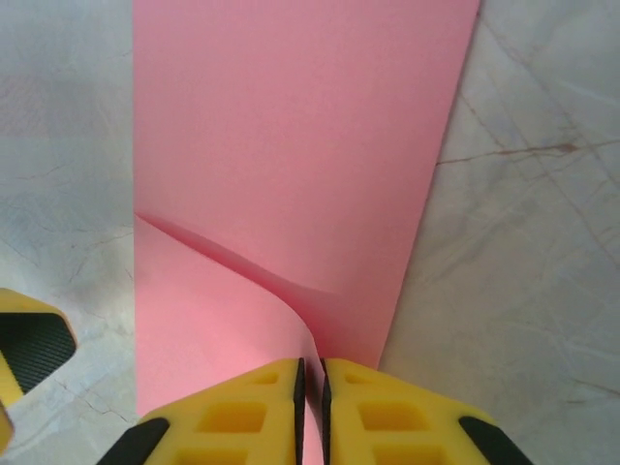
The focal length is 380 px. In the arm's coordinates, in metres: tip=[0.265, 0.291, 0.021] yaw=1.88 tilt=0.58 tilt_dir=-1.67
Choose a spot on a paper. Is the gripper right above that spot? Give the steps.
Paper: at (292, 118)
Spot straight below the gripper: (321, 367)
Error right in the picture ≈ -0.010 m
Error up in the picture ≈ 0.061 m
Picture right, in the arm's axes = (cos(yaw), sin(yaw)) = (cos(1.88), sin(1.88)) = (-0.304, 0.953)
Picture up, in the arm's axes = (-sin(yaw), cos(yaw)) = (-0.953, -0.304)
Move = error right × picture right + error up × picture up = -0.010 × (-0.304, 0.953) + 0.061 × (-0.953, -0.304) = (-0.055, -0.028) m
Goal = tip + move = (0.265, 0.291) + (-0.055, -0.028) = (0.210, 0.263) m
Length of the move = √((-0.055)² + (-0.028)²) = 0.062 m
Lined up (within 0.02 m)? 0.062 ≥ 0.02, so no
